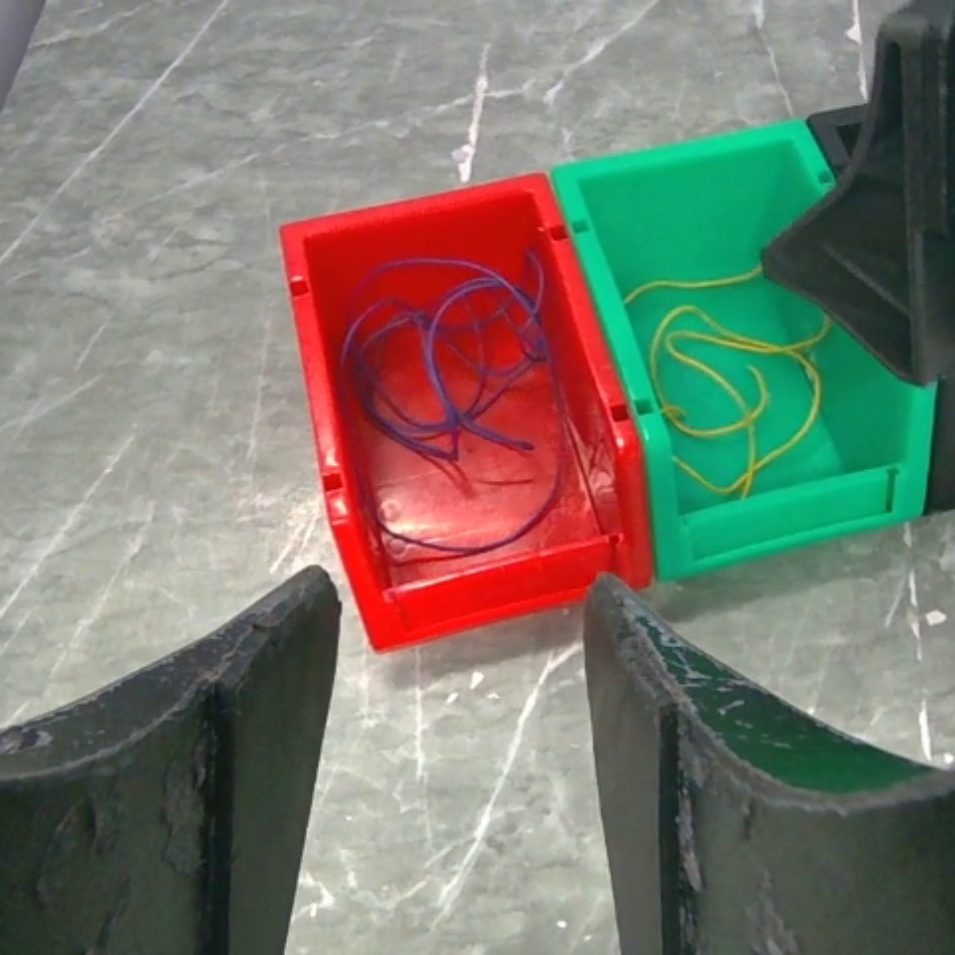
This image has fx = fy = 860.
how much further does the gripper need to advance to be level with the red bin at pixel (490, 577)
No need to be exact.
Projected onto the approach axis, the distance from the fingertips to the red bin at pixel (490, 577) comes to 0.11 m.

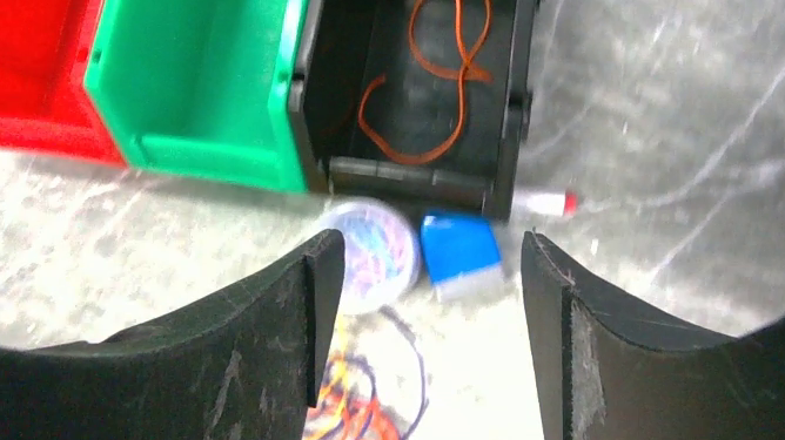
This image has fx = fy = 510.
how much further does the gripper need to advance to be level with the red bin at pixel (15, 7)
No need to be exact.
Projected onto the approach axis, the distance from the fingertips to the red bin at pixel (15, 7) comes to 0.23 m.

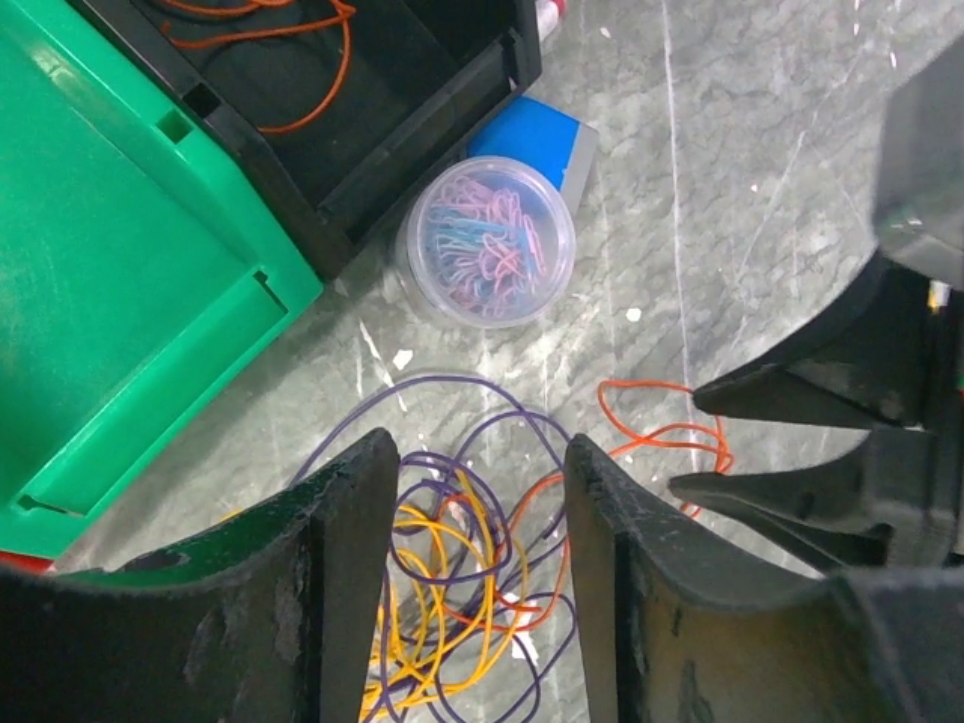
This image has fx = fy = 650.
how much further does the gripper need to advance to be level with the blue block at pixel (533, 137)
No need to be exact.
Projected onto the approach axis, the distance from the fingertips to the blue block at pixel (533, 137) comes to 0.16 m.

